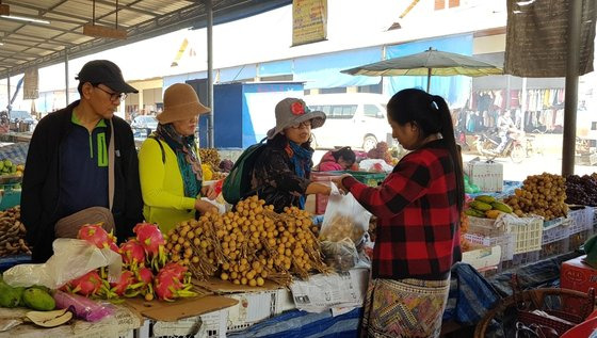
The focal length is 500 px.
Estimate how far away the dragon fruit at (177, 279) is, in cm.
185.8
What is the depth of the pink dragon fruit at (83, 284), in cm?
173.7
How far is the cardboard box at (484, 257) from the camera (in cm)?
311.2
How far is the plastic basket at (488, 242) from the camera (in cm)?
338.3
